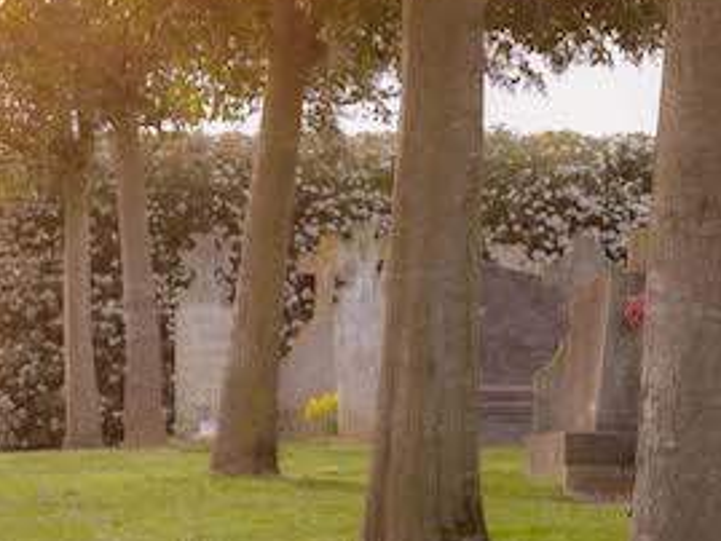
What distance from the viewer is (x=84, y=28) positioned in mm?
24714

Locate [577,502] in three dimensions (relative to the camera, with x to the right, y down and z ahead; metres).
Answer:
(1.69, 1.81, 18.44)

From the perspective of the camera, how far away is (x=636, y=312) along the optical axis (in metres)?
18.6

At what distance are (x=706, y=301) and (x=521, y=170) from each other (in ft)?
71.4

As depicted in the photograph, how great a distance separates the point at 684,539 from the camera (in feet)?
30.9

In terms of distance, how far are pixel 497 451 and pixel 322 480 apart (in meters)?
5.55

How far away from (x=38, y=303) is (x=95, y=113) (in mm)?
4552

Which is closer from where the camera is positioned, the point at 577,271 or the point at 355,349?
the point at 577,271

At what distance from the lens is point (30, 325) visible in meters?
30.6

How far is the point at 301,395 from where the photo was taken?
28761mm

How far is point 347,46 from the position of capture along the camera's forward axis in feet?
70.6

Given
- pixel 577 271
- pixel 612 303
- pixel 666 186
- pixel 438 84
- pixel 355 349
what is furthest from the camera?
pixel 355 349

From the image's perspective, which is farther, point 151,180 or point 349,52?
point 151,180

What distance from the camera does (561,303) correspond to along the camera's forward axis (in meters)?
26.5

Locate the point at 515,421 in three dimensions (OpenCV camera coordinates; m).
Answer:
(1.77, 1.72, 26.91)

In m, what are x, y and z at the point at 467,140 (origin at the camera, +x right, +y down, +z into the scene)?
(0.63, -0.77, 13.97)

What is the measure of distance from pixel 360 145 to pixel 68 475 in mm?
11176

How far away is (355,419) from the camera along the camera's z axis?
2701 cm

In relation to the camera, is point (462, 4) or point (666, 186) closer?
point (666, 186)

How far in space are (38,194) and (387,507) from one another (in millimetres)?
16444

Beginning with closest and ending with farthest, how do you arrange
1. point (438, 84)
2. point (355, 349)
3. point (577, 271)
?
point (438, 84)
point (577, 271)
point (355, 349)

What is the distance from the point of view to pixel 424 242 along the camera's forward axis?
13.8 metres

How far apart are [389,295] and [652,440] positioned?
4610 mm
